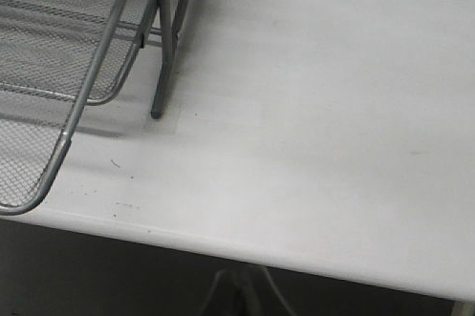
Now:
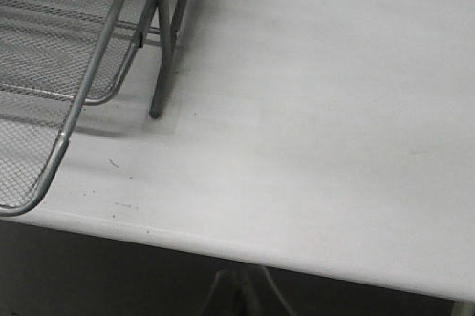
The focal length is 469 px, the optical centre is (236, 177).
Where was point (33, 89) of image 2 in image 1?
[35, 89]
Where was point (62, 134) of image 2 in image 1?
[64, 133]
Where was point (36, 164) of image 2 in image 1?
[38, 164]
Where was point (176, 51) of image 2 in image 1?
[177, 51]
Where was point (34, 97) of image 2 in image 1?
[36, 97]
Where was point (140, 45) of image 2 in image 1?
[142, 45]
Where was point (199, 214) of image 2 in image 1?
[200, 214]
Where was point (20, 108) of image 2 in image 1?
[22, 108]
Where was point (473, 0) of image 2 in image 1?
[473, 2]
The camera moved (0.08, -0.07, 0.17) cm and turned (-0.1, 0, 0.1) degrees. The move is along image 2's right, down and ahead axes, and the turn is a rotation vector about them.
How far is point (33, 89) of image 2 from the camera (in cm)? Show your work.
Match in image 1: (35, 89)
Lens distortion: small
With the camera's turn undone = (35, 89) rotated by (0.1, 0, -0.1) degrees = (35, 89)
Disparity in x = 35 - 33 = 2 px, too small to triangulate
Estimated depth ≈ 39.0 cm
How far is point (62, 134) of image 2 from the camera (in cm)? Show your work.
Match in image 1: (64, 133)
Lens distortion: small
With the camera's turn undone = (64, 133) rotated by (0.1, 0, -0.1) degrees = (64, 132)
Disparity in x = 64 - 62 = 2 px, too small to triangulate
Estimated depth ≈ 28.3 cm
